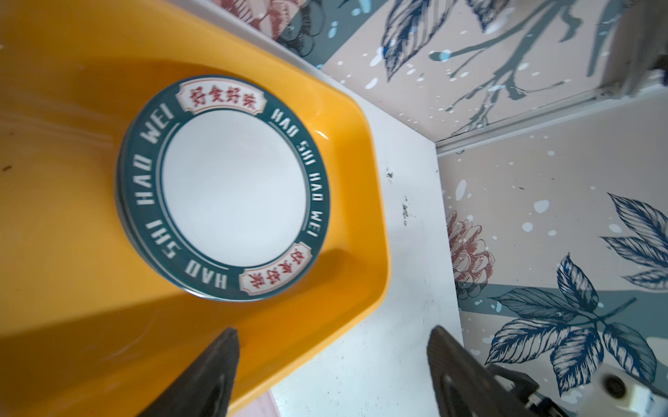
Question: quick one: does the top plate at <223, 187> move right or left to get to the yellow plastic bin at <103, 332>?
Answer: Left.

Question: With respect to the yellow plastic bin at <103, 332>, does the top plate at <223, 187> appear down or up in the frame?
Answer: Up.

